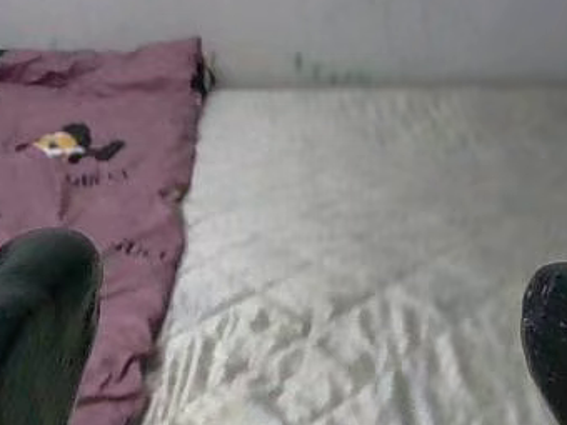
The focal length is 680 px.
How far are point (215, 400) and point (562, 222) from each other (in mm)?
563

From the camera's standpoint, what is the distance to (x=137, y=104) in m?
1.31

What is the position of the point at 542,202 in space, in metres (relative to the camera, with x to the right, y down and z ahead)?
(0.375, -0.013, 0.977)

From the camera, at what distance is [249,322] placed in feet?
2.39

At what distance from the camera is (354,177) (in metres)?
1.06

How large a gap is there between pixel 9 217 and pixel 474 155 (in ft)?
2.43

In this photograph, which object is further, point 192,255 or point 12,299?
point 192,255

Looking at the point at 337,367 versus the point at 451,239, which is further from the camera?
the point at 451,239

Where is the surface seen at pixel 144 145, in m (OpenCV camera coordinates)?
(-0.236, -0.112, 1.142)

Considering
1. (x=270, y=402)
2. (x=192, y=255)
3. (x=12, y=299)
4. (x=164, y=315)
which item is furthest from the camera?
(x=192, y=255)

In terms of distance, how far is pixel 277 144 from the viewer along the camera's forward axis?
3.935 ft

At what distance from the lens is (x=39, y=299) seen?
0.252 feet

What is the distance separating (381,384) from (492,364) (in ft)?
0.39

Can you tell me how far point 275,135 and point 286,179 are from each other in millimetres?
195

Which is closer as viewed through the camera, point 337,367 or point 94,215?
point 337,367

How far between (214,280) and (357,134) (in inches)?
21.07

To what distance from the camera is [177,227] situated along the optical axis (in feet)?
2.92

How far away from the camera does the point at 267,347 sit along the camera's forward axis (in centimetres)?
69.1

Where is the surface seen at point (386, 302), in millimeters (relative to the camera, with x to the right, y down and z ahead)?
(116, 103, 761)

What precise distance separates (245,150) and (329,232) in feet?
1.04

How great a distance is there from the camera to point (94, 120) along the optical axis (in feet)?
4.07

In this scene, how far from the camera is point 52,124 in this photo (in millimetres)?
1228

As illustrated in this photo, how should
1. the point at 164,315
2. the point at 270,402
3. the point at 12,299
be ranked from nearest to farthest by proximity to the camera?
the point at 12,299 < the point at 270,402 < the point at 164,315
